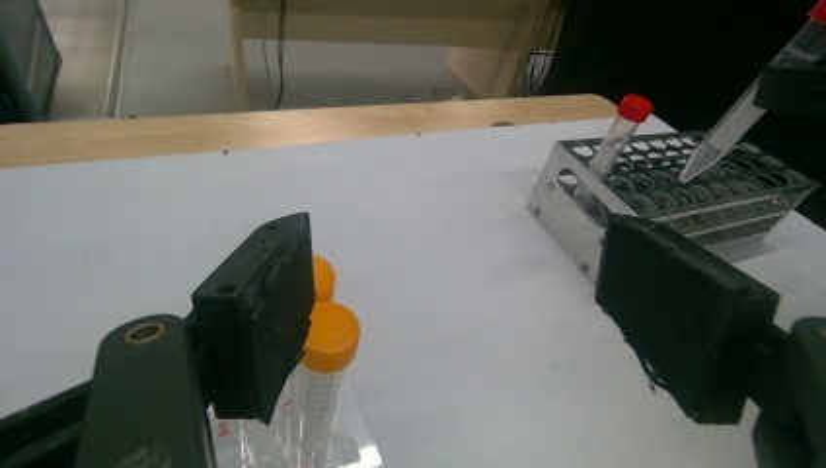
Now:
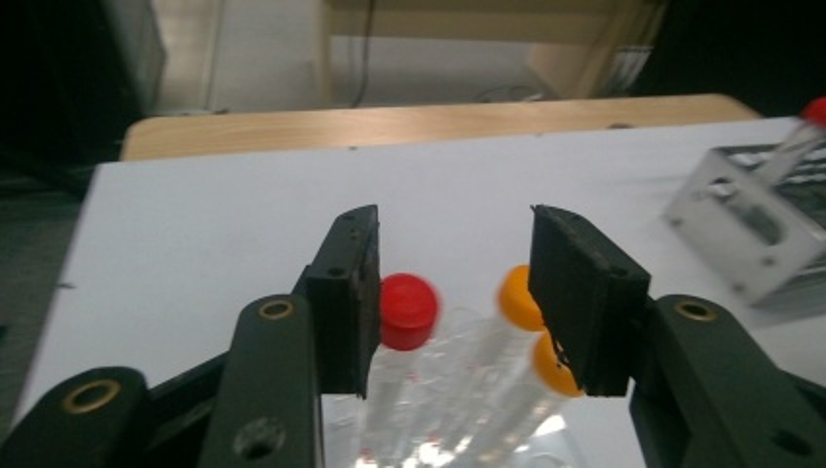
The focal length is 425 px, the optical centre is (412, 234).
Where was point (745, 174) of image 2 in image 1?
[581, 165]
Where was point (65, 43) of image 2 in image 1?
out of view
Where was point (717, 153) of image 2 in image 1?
[561, 146]
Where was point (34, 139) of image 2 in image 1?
out of view
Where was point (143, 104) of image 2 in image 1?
[30, 112]
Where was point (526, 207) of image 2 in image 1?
[399, 203]
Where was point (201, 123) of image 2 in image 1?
[64, 131]
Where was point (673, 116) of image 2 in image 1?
[553, 114]
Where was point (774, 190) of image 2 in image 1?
[603, 178]
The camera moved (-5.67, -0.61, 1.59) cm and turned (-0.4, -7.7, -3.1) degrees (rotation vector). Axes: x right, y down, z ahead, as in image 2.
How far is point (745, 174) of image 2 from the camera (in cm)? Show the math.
In image 1: (581, 165)
Lens distortion: small
With the camera's turn undone = (581, 165) rotated by (0.4, 7.7, 3.1) degrees = (655, 169)
Shift in x = 655 - 745 = -90 px
Pixels from centre = 655 - 412 = 243 px
Depth = (focal length · move right - pixels from centre · move ahead) / shift = (425 · (-5.67) - 243 · 1.59) / (-90) = (-2409.75 - 386.37) / (-90) = -2796.12 / (-90) = 31.1 cm
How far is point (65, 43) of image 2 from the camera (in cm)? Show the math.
In image 1: out of view, so can't triangulate
Estimated depth ≈ 103.0 cm
